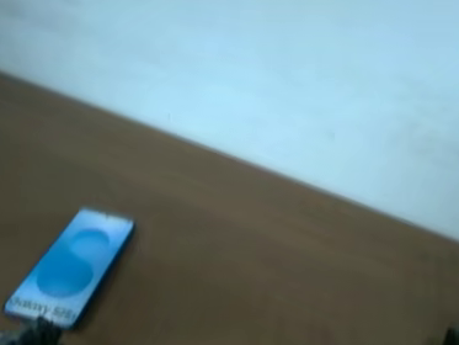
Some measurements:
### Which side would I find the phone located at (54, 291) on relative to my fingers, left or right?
left

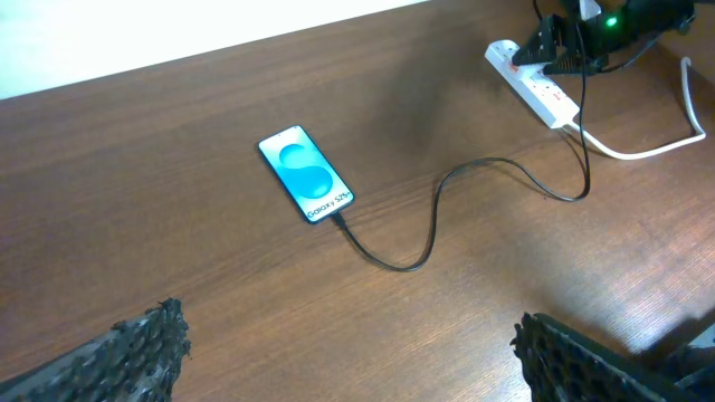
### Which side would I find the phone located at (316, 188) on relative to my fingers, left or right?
left

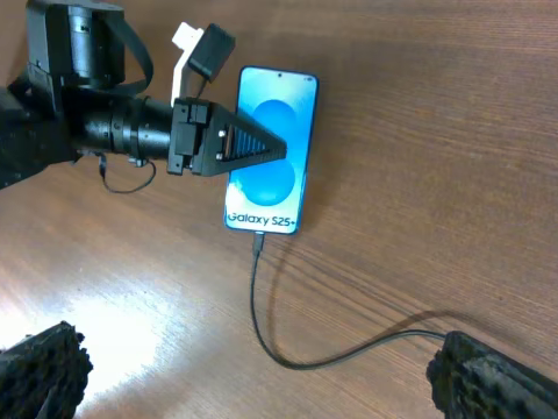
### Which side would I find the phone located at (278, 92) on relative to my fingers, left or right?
right

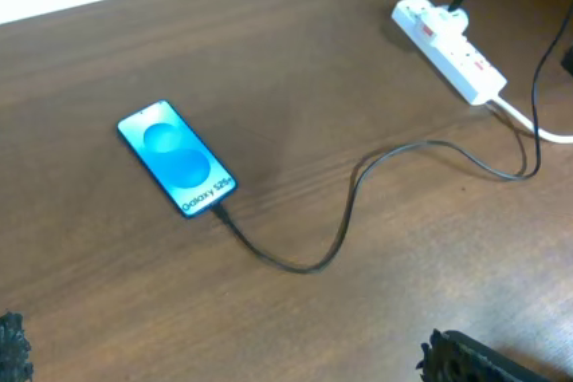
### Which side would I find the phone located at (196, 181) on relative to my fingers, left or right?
left

